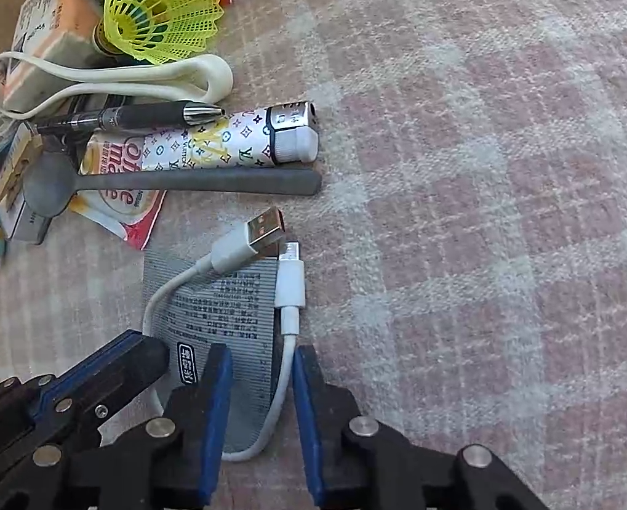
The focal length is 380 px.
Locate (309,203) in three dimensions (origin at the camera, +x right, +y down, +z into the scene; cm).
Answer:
(-0.1, -1.8, 13.3)

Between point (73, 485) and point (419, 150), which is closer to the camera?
point (73, 485)

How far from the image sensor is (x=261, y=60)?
0.146 metres

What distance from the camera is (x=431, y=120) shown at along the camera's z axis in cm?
11.8

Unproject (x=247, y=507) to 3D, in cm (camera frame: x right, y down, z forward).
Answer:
(-2.4, 10.5, 13.1)

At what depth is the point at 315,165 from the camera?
0.436 ft

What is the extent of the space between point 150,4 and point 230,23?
0.050 m

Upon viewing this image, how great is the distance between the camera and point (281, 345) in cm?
12.6

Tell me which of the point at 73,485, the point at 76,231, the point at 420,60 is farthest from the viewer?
the point at 76,231

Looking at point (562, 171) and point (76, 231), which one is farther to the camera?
point (76, 231)

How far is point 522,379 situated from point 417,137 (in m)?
0.084

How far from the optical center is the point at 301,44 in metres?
0.139

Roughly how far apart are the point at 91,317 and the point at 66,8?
18.5 cm

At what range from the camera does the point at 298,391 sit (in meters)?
0.104

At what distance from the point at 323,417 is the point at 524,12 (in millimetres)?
151

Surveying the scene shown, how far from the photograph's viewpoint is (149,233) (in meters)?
0.160

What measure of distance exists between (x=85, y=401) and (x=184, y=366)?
0.151 ft

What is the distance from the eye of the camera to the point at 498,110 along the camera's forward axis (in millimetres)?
109

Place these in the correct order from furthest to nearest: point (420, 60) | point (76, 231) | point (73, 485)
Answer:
point (76, 231) > point (420, 60) > point (73, 485)

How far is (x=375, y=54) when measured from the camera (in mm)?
127

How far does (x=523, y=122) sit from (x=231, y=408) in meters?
0.144

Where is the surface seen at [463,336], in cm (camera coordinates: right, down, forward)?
(4.7, 2.5, 10.9)

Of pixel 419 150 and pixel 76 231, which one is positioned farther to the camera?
pixel 76 231
